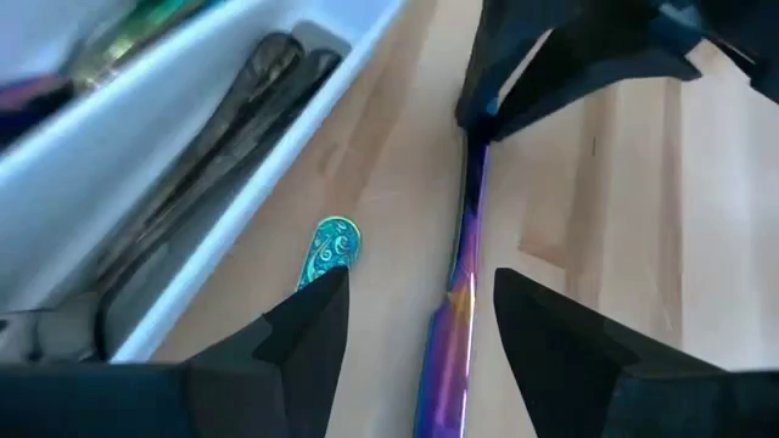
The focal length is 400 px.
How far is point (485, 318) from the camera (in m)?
0.168
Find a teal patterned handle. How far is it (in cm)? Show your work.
Position in the image: (325, 253)
Edges: (308, 248), (353, 263)
Apparent size = sqrt((353 - 308)^2 + (263 - 248)^2) = 47 px
True size: about 1.8 cm
Depth = focal length * true size / apparent size = 400 * 1.8 / 47 = 15.3 cm
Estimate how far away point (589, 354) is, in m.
0.066
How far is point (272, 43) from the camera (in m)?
0.173
